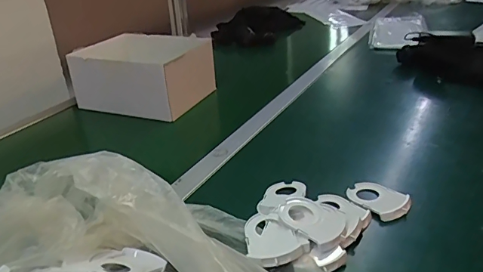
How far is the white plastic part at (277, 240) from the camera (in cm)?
47.1
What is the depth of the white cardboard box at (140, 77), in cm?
87.7
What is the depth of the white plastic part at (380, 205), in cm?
55.0
